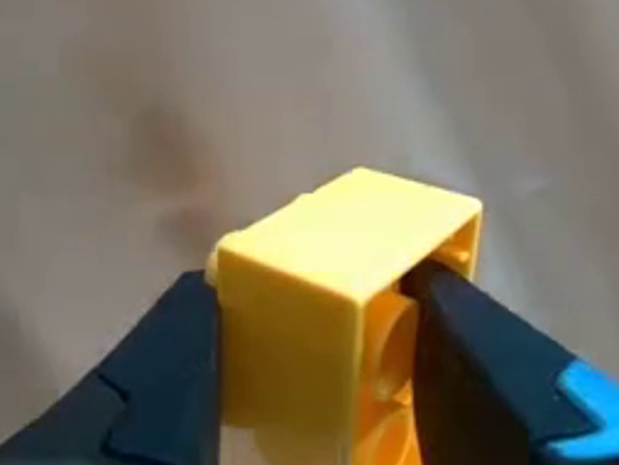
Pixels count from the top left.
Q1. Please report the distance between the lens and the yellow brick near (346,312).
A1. ~8.6 cm

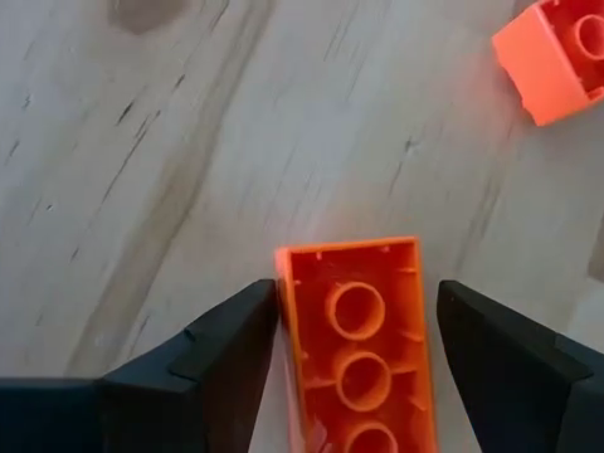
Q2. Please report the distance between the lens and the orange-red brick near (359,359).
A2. ~9.3 cm

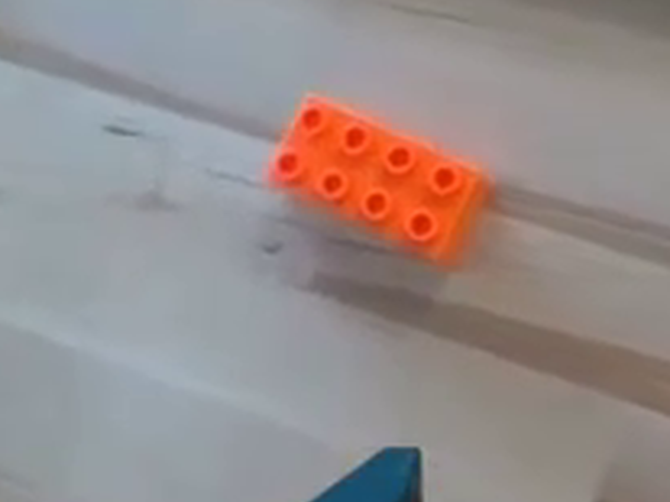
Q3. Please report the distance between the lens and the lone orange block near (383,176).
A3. ~33.4 cm

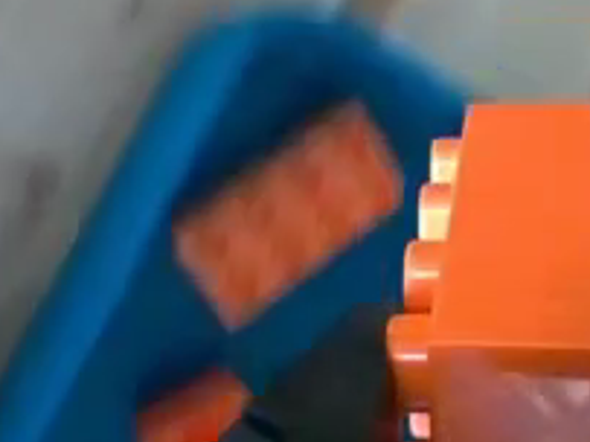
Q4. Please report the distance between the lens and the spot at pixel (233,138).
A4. ~26.8 cm

